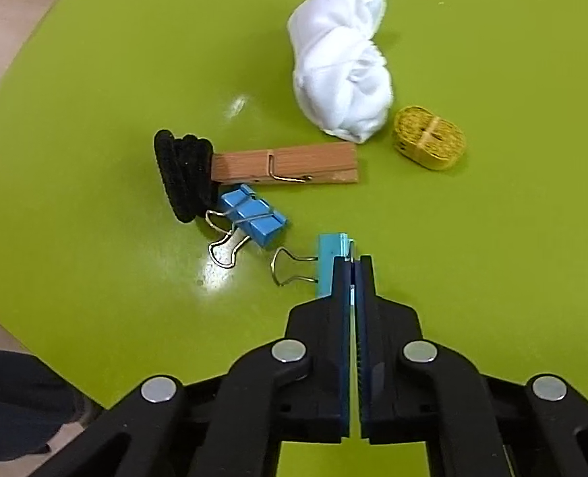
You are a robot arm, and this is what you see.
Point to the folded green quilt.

No folded green quilt in view

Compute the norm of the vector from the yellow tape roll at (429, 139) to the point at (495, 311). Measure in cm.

Approximately 7.5 centimetres

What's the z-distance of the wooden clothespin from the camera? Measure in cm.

Approximately 16.4 centimetres

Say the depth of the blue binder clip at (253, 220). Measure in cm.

Approximately 16.4 centimetres

